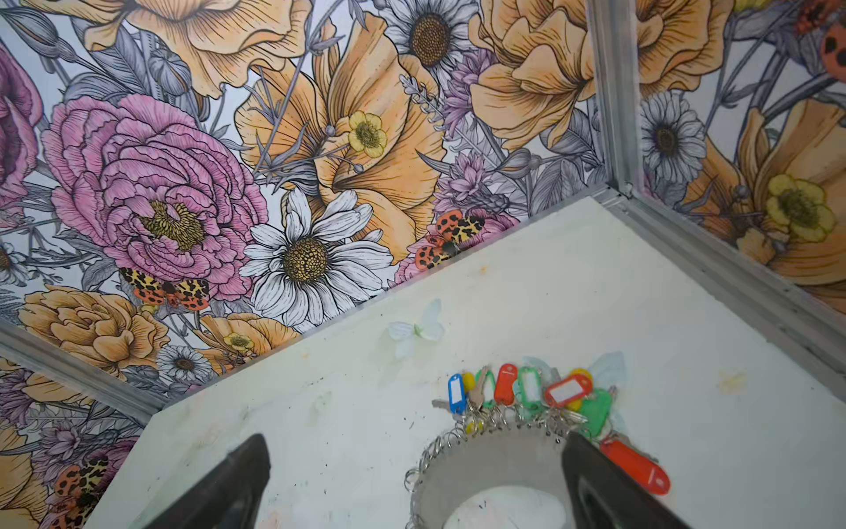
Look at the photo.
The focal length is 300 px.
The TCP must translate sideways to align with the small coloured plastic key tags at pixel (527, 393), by 12cm to the right.
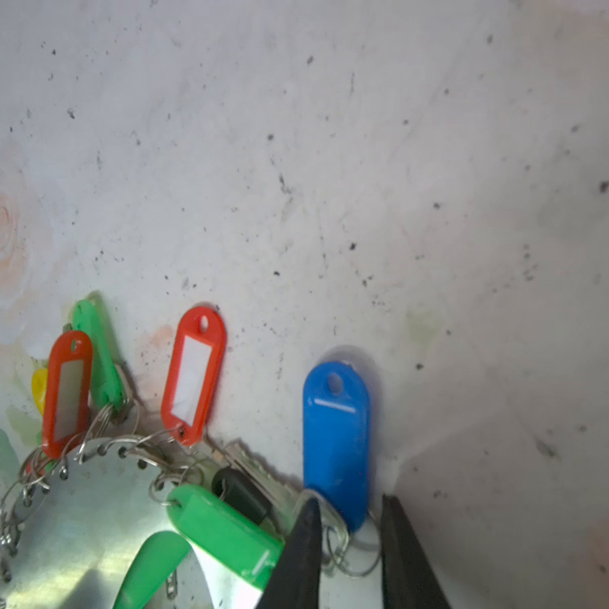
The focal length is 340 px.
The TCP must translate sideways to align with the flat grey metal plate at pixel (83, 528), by 10cm to the left.
